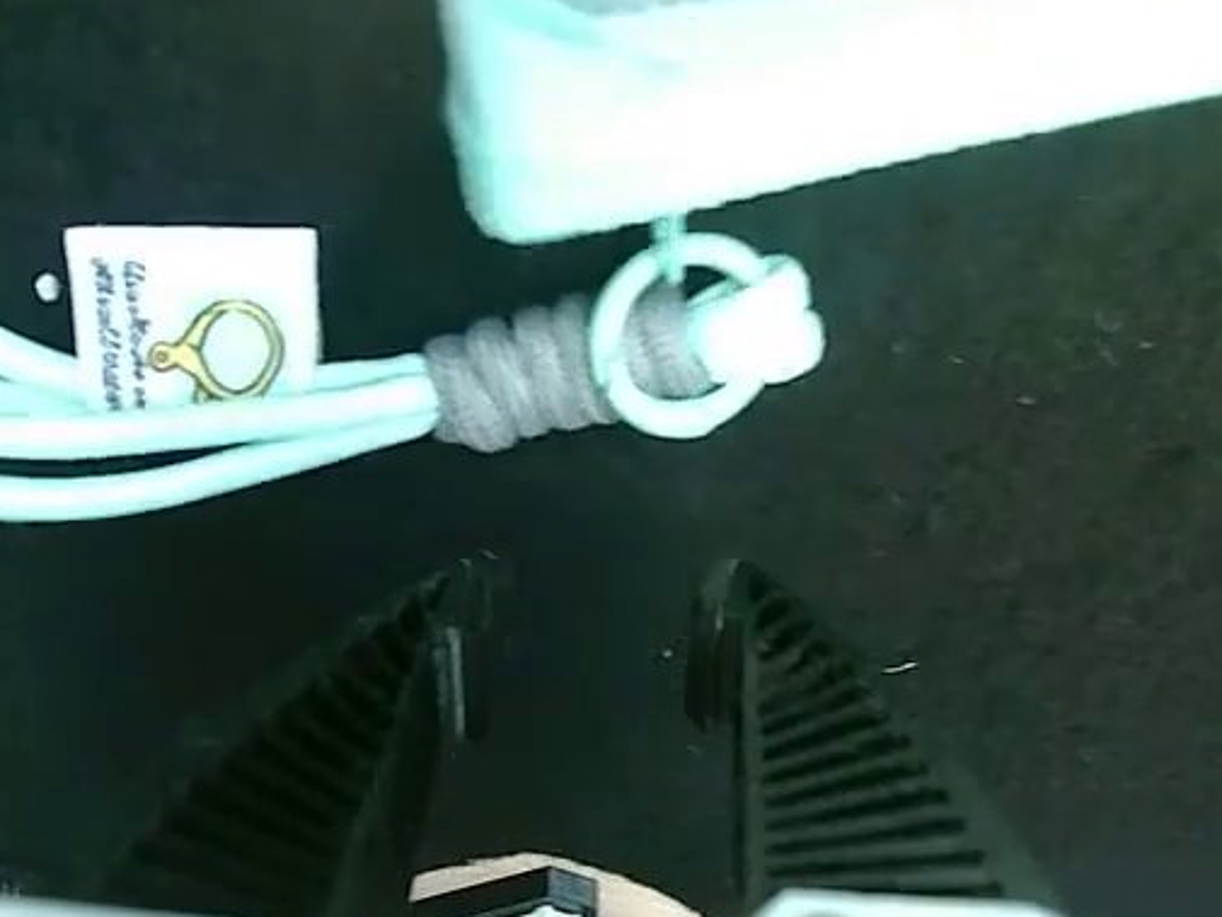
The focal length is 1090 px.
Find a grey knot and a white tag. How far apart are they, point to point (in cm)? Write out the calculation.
Grey knot: at (514, 381), depth ≈ 13.7 cm
White tag: at (189, 310), depth ≈ 13.9 cm
Offset across the image ≈ 4.2 cm
Depth offset = 13.9 − 13.7 = 0.2 cm
Total distance = √(offset across the image² + depth offset²) = √(4.2² + 0.2²) = 4.2 cm
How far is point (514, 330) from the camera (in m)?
0.137
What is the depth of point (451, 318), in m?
0.141
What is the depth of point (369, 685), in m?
0.110
